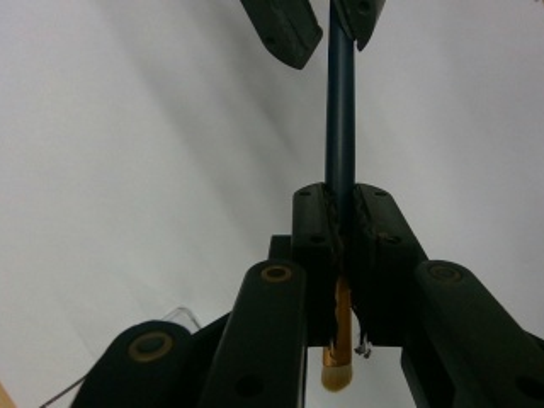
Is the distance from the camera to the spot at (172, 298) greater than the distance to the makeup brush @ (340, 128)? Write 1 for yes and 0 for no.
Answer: 1
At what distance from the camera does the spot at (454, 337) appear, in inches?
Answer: about 2.0 in
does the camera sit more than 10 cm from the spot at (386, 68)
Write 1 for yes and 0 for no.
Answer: 1
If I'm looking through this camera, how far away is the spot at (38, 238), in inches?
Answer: about 12.4 in
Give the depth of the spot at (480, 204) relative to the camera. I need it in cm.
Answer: about 20.0 cm
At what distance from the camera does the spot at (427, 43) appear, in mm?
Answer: about 197 mm
